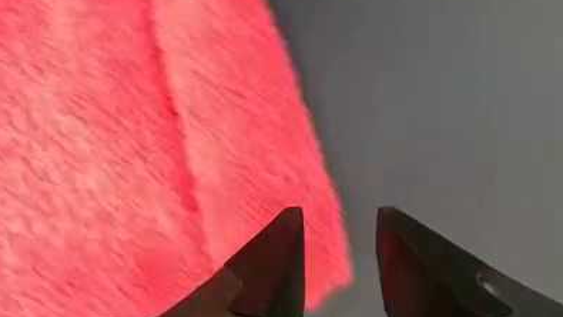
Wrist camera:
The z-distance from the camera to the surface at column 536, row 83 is seven inches.
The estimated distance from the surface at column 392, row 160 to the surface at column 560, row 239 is three inches.
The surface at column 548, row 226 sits seven inches from the camera.
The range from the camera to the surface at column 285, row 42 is seven inches.
